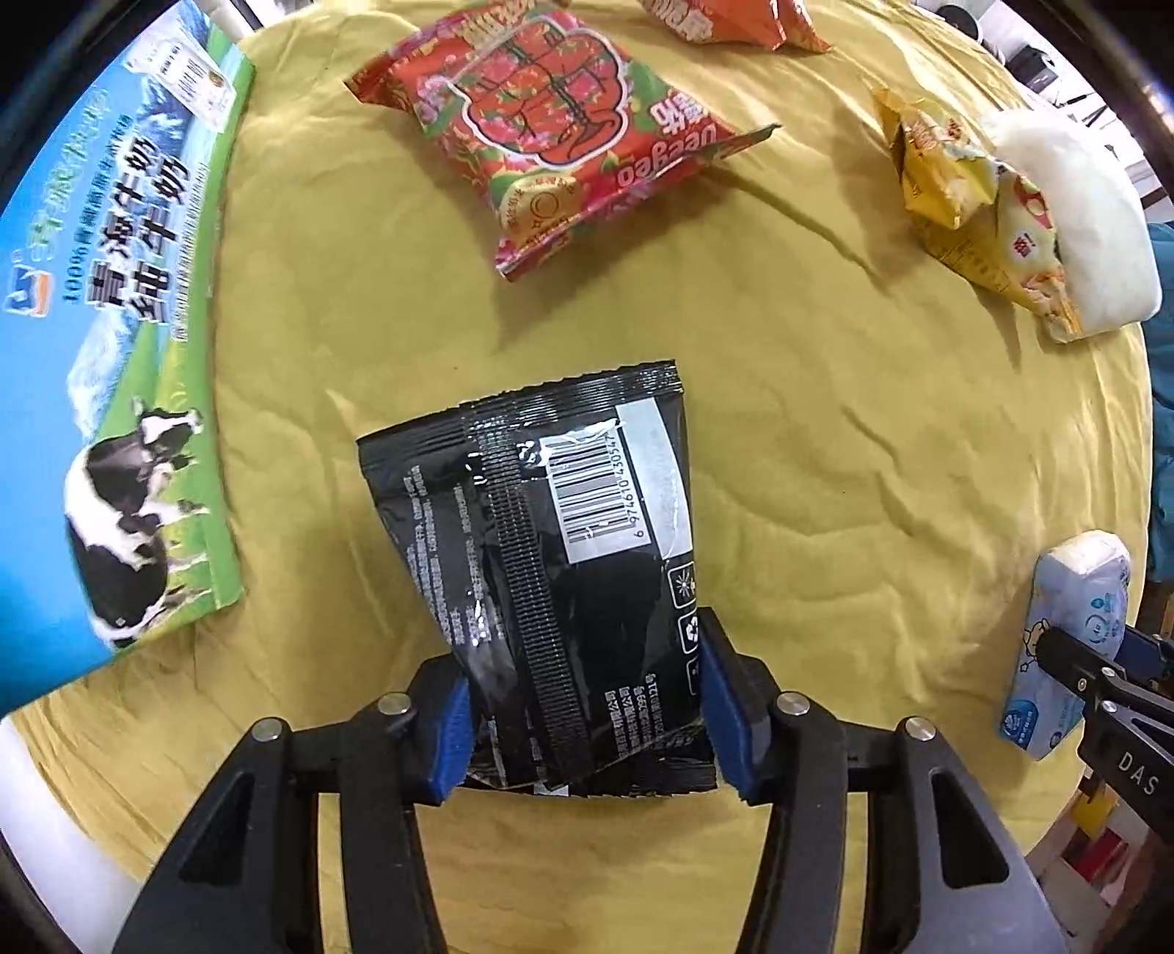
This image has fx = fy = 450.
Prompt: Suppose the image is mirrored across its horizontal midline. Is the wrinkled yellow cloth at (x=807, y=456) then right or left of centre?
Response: right

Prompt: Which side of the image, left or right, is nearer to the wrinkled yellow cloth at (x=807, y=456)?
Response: right

